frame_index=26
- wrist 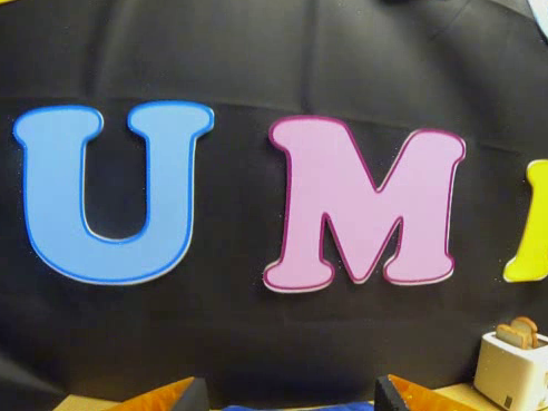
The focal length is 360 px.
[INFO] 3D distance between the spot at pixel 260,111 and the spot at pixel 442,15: 45.8cm
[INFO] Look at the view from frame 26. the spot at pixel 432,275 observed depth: 58.4cm
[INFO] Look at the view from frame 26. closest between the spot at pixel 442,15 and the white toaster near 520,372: The white toaster near 520,372
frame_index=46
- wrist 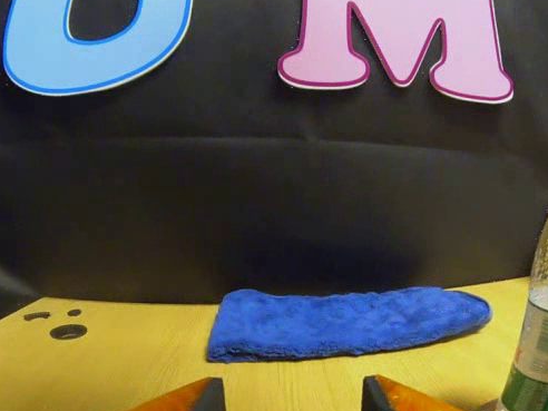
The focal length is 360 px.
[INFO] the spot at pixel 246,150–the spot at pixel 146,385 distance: 32.4cm
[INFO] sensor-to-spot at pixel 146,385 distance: 28.1cm
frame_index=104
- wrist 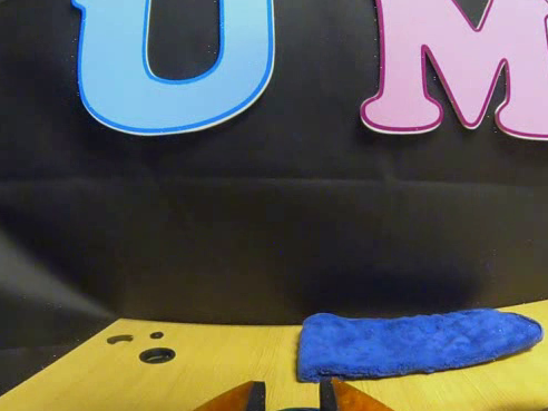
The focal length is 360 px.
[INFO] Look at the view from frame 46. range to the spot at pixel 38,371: 27.6cm
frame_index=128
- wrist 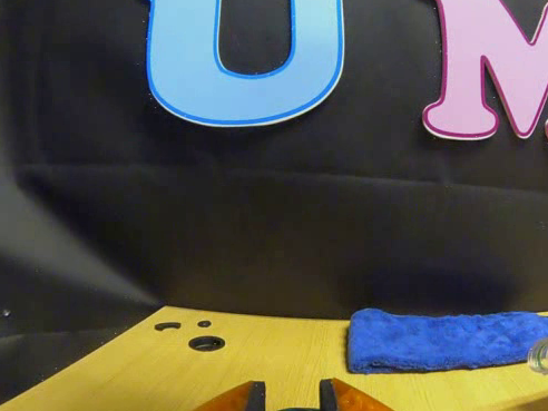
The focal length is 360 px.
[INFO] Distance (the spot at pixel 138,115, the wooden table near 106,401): 43.4cm
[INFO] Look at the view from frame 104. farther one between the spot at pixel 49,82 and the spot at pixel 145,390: The spot at pixel 49,82
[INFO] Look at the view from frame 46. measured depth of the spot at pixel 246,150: 43.3cm
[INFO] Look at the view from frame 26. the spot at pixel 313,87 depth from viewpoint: 54.8cm
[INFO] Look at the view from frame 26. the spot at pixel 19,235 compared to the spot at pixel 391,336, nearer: The spot at pixel 19,235
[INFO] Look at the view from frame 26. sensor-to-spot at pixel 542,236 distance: 59.0cm
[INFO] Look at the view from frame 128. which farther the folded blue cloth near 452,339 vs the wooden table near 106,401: The folded blue cloth
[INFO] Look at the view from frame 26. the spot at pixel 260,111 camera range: 53.6cm
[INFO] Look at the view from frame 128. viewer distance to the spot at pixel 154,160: 50.4cm
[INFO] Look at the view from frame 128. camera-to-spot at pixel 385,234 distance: 48.8cm
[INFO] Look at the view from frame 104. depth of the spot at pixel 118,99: 42.1cm
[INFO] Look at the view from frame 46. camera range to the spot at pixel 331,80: 41.2cm
